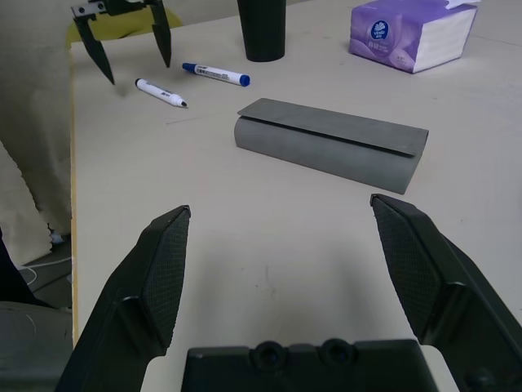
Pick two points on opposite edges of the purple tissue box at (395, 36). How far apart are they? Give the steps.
Physical size ≈ 14.7 cm
Edge pixels: (351, 36), (467, 36)
Size in the image = 467 - 351 = 116 px
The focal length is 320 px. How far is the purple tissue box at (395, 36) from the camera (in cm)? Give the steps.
Distance from the camera = focal length · physical size / size in the image = 320 · 14.7 / 116 = 40.6 cm
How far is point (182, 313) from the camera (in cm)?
18.4
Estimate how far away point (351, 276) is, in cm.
19.3
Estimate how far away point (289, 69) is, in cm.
45.6
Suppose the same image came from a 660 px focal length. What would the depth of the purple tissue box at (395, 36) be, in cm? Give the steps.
Distance from the camera = focal length · physical size / size in the image = 660 · 14.7 / 116 = 83.6 cm
